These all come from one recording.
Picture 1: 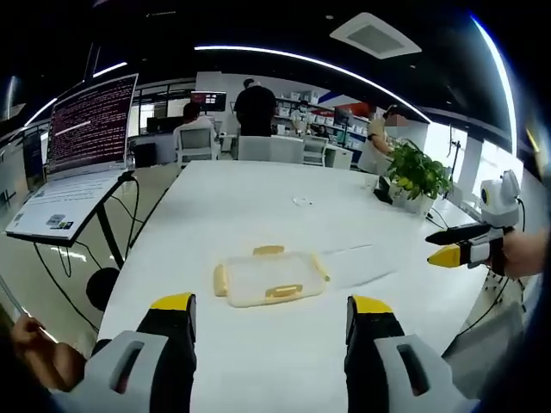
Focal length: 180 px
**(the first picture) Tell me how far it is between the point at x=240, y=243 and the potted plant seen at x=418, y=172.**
approx. 0.804m

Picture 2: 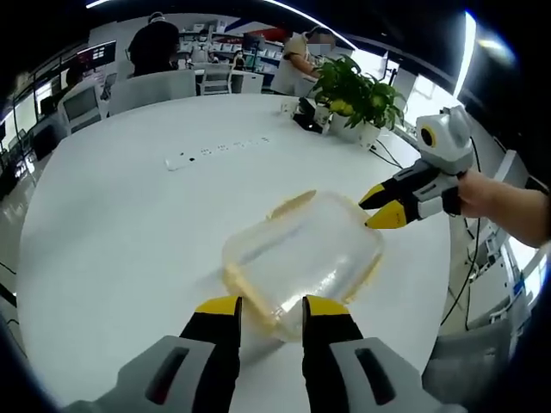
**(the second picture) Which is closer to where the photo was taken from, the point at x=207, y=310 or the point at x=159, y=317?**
the point at x=207, y=310

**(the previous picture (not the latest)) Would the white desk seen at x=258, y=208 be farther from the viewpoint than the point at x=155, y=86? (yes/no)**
no

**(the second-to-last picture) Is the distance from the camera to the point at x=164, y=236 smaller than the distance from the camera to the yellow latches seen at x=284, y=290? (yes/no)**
no

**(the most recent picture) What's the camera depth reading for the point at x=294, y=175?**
approx. 0.367m

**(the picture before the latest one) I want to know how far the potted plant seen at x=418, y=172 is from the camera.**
approx. 0.613m

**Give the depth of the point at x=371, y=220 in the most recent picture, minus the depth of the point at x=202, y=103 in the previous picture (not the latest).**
-2.343m

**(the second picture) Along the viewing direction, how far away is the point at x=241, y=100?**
approx. 0.714m

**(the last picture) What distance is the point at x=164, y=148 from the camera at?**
approx. 0.347m

